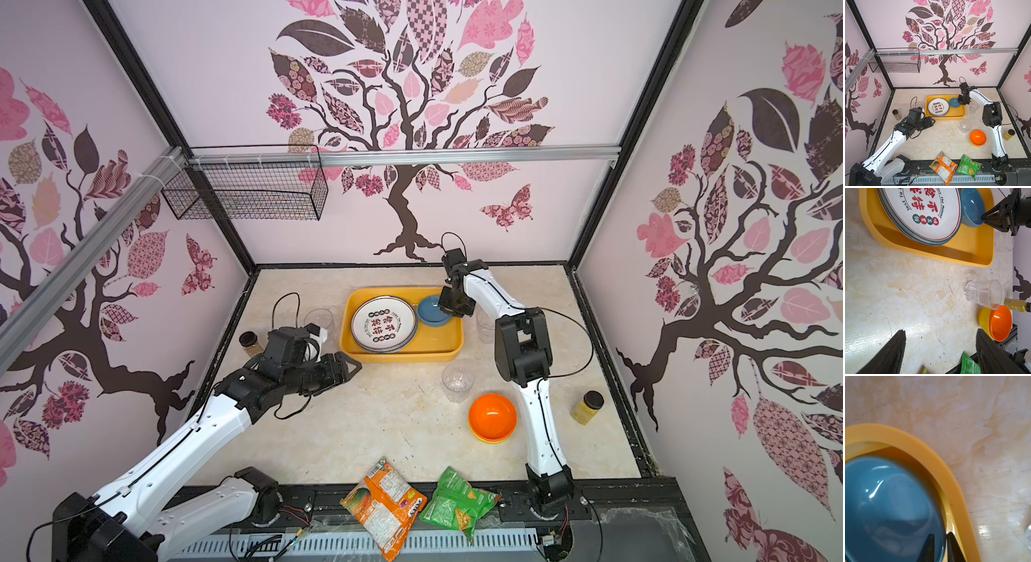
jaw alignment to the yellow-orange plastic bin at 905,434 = 2 centimeters left, 8 centimeters up
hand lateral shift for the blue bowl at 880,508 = 7 centimeters left
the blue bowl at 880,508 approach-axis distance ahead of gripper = 4 centimeters
